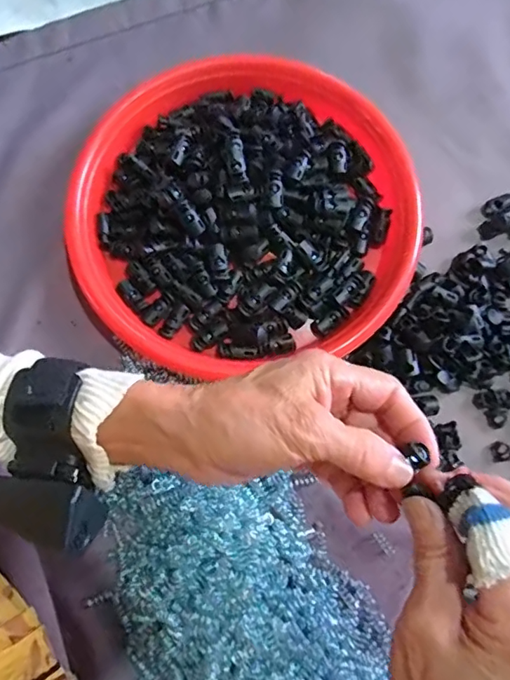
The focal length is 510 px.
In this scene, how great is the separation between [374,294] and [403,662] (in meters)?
0.231

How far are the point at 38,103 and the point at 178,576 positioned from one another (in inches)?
15.08

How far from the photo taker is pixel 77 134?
1.345 feet

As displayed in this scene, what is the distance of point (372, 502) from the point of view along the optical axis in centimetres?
26.0

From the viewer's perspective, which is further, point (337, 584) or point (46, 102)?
point (46, 102)

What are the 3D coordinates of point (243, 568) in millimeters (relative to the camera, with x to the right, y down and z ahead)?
(-7, 142, 324)

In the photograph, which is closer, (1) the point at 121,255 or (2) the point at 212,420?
(2) the point at 212,420

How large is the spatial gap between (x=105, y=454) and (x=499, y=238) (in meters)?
0.335

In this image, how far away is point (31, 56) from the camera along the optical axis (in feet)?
1.390

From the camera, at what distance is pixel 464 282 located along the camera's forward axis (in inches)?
14.91

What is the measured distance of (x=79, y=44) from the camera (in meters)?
0.427

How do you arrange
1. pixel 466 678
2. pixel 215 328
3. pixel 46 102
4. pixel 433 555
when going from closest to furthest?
pixel 466 678
pixel 433 555
pixel 215 328
pixel 46 102

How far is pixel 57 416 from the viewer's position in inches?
9.54

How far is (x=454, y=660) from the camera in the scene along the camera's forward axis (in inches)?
7.90

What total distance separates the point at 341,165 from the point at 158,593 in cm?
32.7

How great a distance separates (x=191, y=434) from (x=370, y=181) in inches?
10.58

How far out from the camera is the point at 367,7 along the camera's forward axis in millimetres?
434

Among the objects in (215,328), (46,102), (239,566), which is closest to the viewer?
(239,566)

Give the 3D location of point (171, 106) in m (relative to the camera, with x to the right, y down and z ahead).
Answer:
(-0.068, -0.190, 0.404)

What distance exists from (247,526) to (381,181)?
0.903 ft

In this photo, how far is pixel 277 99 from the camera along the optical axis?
0.402 metres

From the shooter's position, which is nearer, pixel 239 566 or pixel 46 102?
pixel 239 566

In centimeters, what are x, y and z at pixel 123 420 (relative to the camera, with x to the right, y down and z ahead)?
(-6.4, 3.9, 24.6)
